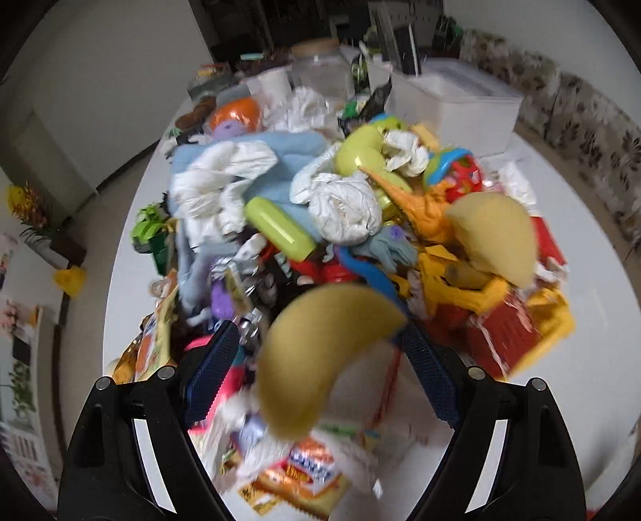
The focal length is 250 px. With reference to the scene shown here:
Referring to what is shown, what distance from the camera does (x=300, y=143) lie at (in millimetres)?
155

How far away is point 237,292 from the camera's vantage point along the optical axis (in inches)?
5.48

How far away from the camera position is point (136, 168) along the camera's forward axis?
239.1cm

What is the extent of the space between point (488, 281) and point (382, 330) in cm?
8.4

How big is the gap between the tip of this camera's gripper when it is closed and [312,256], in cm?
3.9

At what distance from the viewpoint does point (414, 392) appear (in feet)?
0.545

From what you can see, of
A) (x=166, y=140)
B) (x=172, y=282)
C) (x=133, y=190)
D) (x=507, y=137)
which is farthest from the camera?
(x=133, y=190)

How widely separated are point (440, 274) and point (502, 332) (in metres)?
0.059

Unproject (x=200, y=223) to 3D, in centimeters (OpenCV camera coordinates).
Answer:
(-7.9, -2.4, 14.3)

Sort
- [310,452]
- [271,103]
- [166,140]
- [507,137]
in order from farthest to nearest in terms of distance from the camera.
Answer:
[166,140]
[271,103]
[507,137]
[310,452]

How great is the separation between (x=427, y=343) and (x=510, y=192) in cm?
24.7

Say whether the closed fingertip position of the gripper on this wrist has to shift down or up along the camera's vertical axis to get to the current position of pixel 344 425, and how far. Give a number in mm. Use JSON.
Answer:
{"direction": "down", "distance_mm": 76}

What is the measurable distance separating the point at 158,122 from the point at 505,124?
343.0 centimetres

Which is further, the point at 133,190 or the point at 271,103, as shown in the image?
the point at 133,190

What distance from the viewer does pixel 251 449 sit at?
0.106 meters

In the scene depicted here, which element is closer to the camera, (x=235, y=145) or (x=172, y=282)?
(x=235, y=145)

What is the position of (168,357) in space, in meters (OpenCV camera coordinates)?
(-0.103, 0.064, 0.130)

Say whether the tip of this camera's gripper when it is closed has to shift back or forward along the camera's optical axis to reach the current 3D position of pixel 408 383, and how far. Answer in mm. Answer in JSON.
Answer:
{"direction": "forward", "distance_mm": 40}

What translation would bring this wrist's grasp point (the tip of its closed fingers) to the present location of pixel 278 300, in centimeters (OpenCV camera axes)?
(-2.7, -1.1, 1.6)

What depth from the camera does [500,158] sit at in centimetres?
28.1

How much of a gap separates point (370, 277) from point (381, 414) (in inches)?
4.23

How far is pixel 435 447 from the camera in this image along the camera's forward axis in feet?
0.452

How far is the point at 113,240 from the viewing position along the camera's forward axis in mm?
1643

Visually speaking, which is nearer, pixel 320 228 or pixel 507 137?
pixel 320 228

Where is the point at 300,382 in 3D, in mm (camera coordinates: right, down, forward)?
(-10, 53, 98)

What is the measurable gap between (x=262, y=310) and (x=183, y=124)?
614mm

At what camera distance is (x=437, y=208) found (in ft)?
0.476
